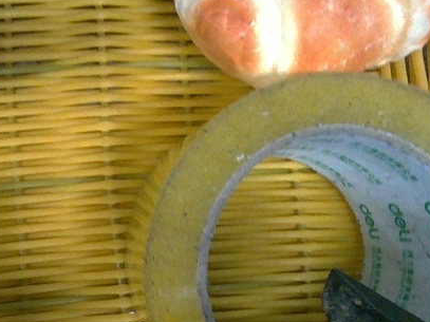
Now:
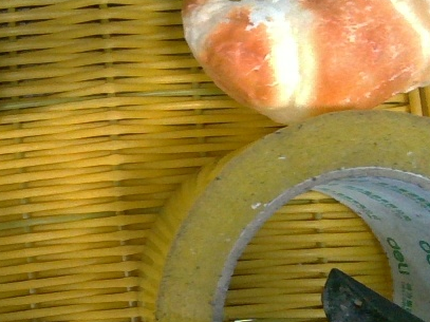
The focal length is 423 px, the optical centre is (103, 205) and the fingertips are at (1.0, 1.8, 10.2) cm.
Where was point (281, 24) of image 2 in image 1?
out of view
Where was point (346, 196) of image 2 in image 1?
[322, 164]
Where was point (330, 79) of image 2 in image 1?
[309, 46]
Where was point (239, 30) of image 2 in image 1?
out of view
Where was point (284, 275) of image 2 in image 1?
[264, 240]
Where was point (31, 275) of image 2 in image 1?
[21, 236]
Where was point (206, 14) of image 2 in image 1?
out of view
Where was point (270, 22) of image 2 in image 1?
out of view
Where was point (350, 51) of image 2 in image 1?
[328, 19]
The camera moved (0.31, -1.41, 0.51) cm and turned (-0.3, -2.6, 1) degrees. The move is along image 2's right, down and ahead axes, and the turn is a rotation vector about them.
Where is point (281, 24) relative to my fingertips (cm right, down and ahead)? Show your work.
In image 1: out of view, so can't triangulate
Depth by eye ≈ 11.9 cm
Right of the camera = (x - centre x) × depth / focal length = (281 - 103) × 11.9 / 423 = 5.0 cm
Down from the camera = (y - centre y) × depth / focal length = (24 - 205) × 11.9 / 423 = -5.1 cm
From the fingertips = (right, down, depth) - fingertips = (5.0, -5.1, 11.9) - (1.0, 1.8, 10.2) = (4.0, -6.9, 1.7) cm
If I closed now, would that point be between the fingertips? no
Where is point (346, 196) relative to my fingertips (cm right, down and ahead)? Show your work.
In image 1: (322, 164)
Lens distortion: small
With the camera's turn undone = (322, 164) rotated by (0.3, 2.6, -1) degrees = (346, 157)
Disparity in y = 157 - 196 = -39 px
Pixels from centre = 157 - 205 = -48 px
Depth = (focal length × move down - pixels from centre × move ahead) / disparity = (423 × (-1.41) - (-48) × 0.51) / (-39) = (-596.43 - (-24.48)) / (-39) = -571.95 / (-39) = 14.7 cm
Right of the camera = (x - centre x) × depth / focal length = (346 - 103) × 14.7 / 423 = 8.4 cm
Down from the camera = (y - centre y) × depth / focal length = (196 - 205) × 14.7 / 423 = -0.3 cm
From the fingertips = (right, down, depth) - fingertips = (8.4, -0.3, 14.7) - (1.0, 1.8, 10.2) = (7.4, -2.1, 4.5) cm
If I closed now, would that point be between the fingertips? no
